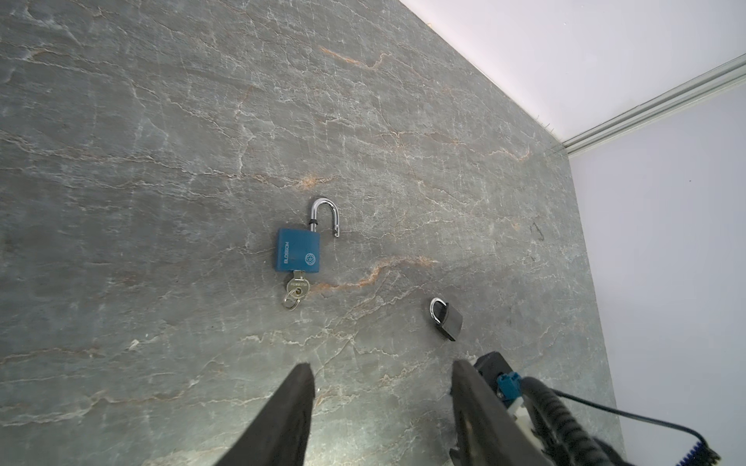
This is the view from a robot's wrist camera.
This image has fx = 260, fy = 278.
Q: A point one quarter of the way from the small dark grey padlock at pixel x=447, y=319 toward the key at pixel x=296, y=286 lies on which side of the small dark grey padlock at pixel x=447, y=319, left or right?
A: left
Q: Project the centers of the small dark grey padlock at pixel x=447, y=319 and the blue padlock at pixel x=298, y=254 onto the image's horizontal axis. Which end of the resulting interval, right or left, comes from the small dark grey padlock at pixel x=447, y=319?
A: right
